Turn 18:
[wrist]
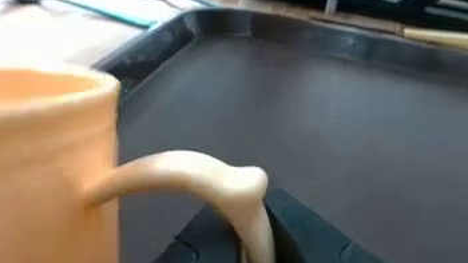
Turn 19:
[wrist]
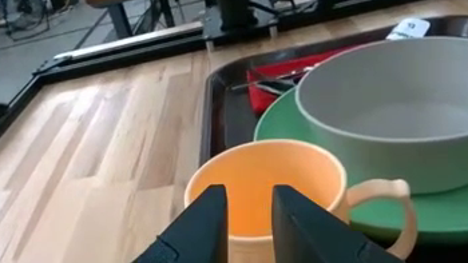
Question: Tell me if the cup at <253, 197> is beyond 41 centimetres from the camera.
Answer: No.

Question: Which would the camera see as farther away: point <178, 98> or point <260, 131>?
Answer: Point <178, 98>, by depth.

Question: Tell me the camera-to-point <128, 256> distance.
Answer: Approximately 33.5 centimetres.

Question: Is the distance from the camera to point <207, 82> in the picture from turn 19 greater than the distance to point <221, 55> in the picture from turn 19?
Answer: No.

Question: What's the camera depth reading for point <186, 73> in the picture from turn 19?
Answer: I'd say 65.4 centimetres.

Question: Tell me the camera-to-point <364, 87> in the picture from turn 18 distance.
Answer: 34.5 centimetres, roughly.

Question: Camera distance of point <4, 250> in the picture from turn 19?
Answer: Approximately 37.1 centimetres.

